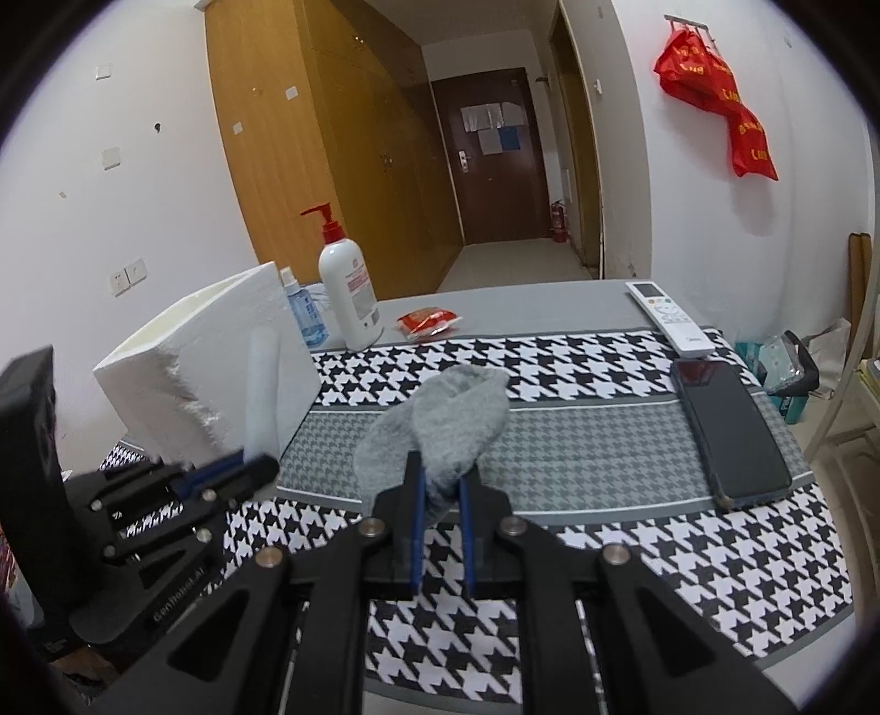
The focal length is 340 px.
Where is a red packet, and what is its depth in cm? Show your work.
Pixel: (428, 322)
Endpoints: (399, 329), (457, 315)
Span in pixels = √((457 − 399)² + (329 − 315)²) = 60 px
Actual span ≈ 7.8 cm
Depth = focal length × actual span ÷ span in pixels = 340 × 7.8 ÷ 60 = 44.2 cm
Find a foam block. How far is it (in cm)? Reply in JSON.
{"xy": [209, 363], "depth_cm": 21.8}
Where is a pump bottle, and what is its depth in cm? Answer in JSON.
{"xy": [350, 297], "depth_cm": 40.2}
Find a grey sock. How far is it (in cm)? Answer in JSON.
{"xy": [440, 424], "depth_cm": 11.5}
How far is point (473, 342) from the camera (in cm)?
39.9
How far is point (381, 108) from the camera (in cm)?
163.0
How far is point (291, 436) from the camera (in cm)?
31.5
